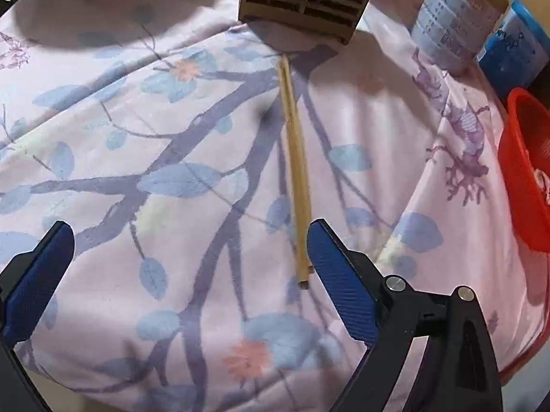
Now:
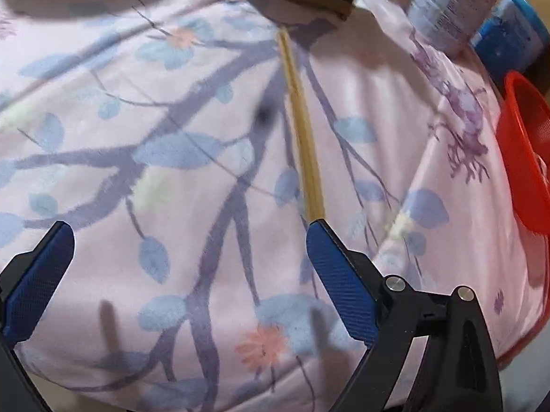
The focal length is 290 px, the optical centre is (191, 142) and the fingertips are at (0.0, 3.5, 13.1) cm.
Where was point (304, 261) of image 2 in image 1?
[291, 283]
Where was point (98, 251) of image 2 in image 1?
[103, 269]
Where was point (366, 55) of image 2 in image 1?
[365, 79]
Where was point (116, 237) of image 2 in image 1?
[120, 257]
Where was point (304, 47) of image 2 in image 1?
[303, 75]
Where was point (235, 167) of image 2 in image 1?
[230, 195]
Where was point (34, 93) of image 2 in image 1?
[47, 122]
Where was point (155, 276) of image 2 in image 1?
[154, 292]
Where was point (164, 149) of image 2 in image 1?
[166, 179]
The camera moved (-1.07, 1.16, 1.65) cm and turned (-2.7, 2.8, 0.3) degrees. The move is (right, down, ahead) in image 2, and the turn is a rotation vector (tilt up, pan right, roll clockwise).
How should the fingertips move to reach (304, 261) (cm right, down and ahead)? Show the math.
Same point in image 1: (291, 283)
Lens distortion: noticeable, but triangulation still works here
Corrected for the turn = (291, 283) rotated by (2.7, -2.8, -0.3) degrees = (274, 264)
Shift in x = 274 - 304 = -30 px
Pixels from centre = 274 - 191 = 83 px
Depth = (focal length * move right - pixels from centre * move ahead) / shift = (290 * (-1.07) - 83 * 1.65) / (-30) = (-310.3 - 136.95) / (-30) = -447.25 / (-30) = 14.9 cm
Right of the camera: about 6.5 cm
Down from the camera: about 6.9 cm
From the fingertips = (right, down, depth) - fingertips = (6.5, 6.9, 14.9) - (0.0, 3.5, 13.1) = (6.5, 3.4, 1.8) cm
Between the fingers? no
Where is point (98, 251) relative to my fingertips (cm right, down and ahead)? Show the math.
Same point in image 1: (103, 269)
Lens distortion: too large to triangulate
Estimated depth: about 14.6 cm
Right of the camera: about -5.1 cm
Down from the camera: about 6.0 cm
From the fingertips = (right, down, depth) - fingertips = (-5.1, 6.0, 14.6) - (0.0, 3.5, 13.1) = (-5.1, 2.5, 1.5) cm
Between the fingers? no
